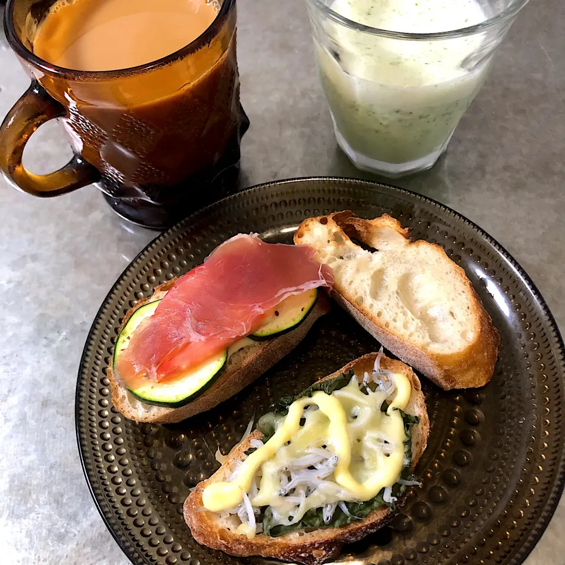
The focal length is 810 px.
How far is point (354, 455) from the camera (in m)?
0.31
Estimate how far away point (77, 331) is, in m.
0.40
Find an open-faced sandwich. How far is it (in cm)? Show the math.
Pixel: (216, 328)
Edges: (113, 401), (313, 259)
Size in the image = sqrt((313 - 113)**2 + (401 - 259)**2) = 245 px
Physical size ~ 10.5 cm
Depth = focal length * physical size / size in the image = 810 * 10.5 / 245 = 34.7 cm
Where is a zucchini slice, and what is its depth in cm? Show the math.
Pixel: (178, 385)
Edges: (122, 329), (200, 394)
Size in the image = sqrt((200 - 122)**2 + (394 - 329)**2) = 102 px
Physical size ~ 4.2 cm
Depth = focal length * physical size / size in the image = 810 * 4.2 / 102 = 33.4 cm
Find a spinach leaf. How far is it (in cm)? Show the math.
Pixel: (351, 507)
Edges: (272, 537), (411, 458)
Size in the image = sqrt((411 - 272)**2 + (537 - 458)**2) = 160 px
Physical size ~ 6.1 cm
Depth = focal length * physical size / size in the image = 810 * 6.1 / 160 = 30.9 cm
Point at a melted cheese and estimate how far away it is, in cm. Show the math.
Pixel: (335, 432)
Edges: (206, 507), (409, 399)
Size in the image = sqrt((409 - 206)**2 + (507 - 399)**2) = 230 px
Physical size ~ 8.9 cm
Depth = focal length * physical size / size in the image = 810 * 8.9 / 230 = 31.3 cm
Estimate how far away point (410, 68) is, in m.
0.35
